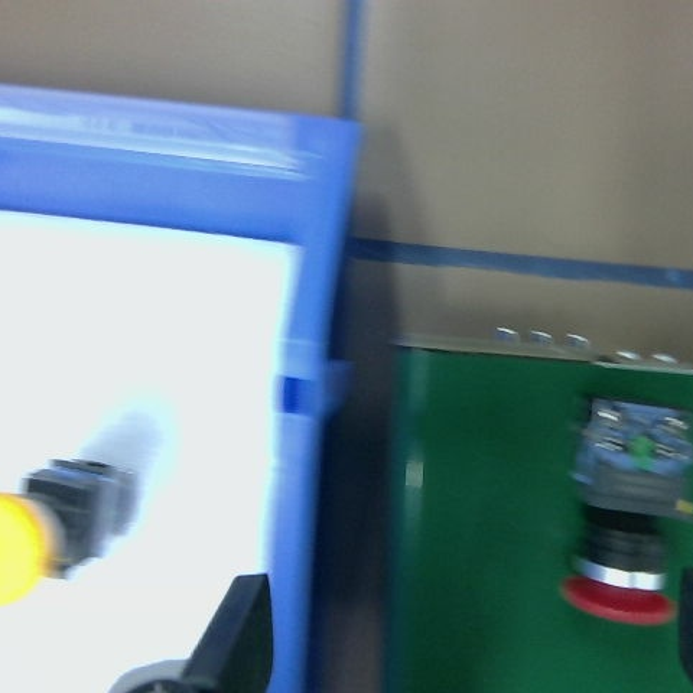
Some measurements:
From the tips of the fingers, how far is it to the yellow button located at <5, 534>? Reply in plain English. The yellow button located at <5, 534> lies roughly 16.4 centimetres from the fingertips.
